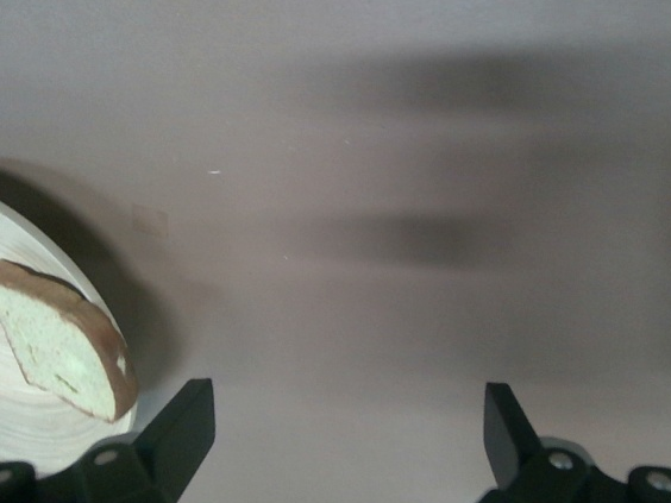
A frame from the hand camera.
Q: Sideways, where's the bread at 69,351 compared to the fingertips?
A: 21.9 centimetres left
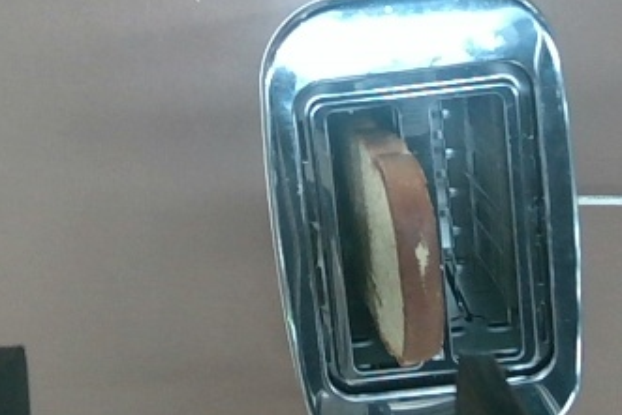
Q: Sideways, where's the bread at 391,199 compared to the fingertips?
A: 5.4 centimetres right
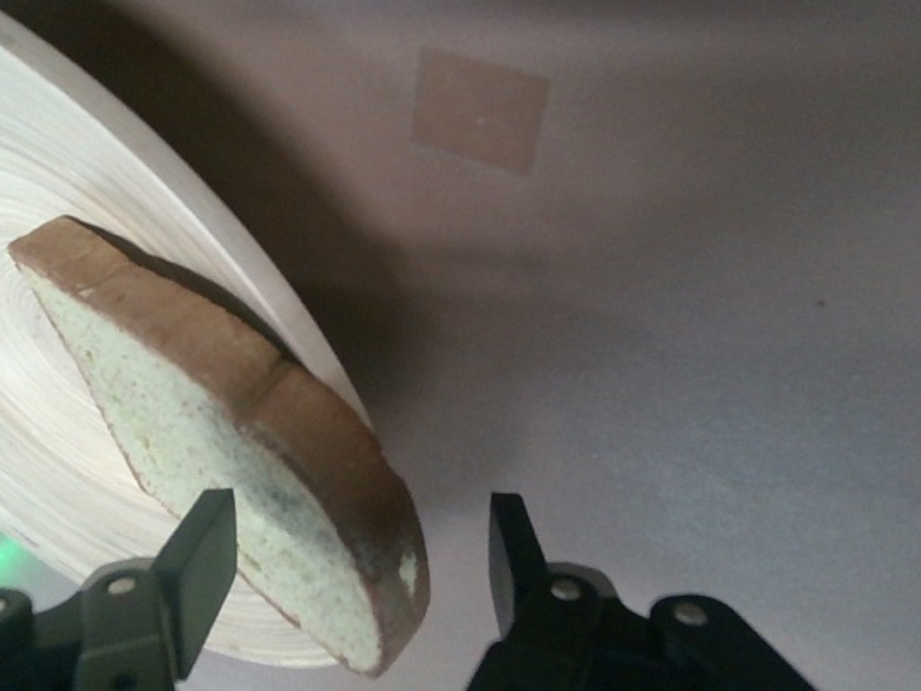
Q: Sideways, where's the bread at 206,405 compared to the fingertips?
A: 3.7 centimetres left
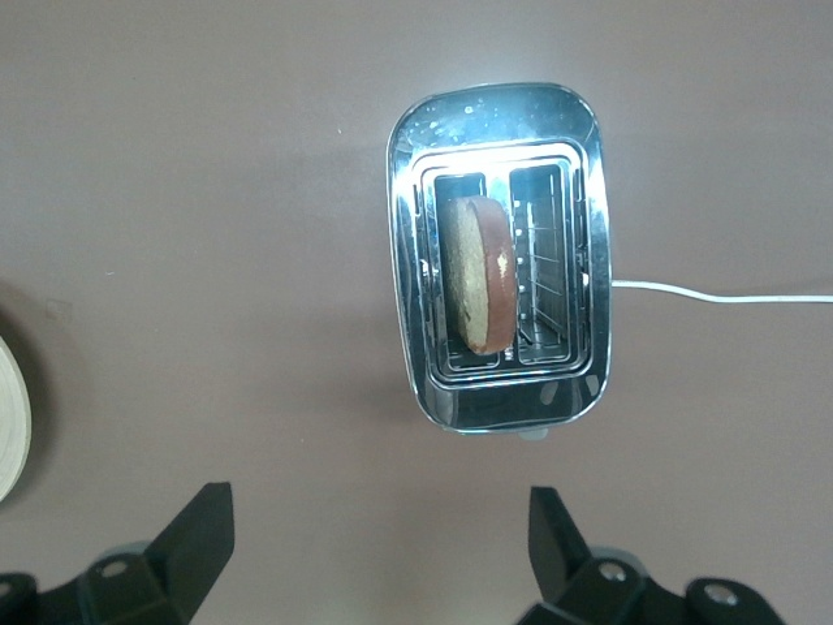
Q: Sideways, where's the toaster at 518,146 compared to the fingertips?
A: 8.0 centimetres right
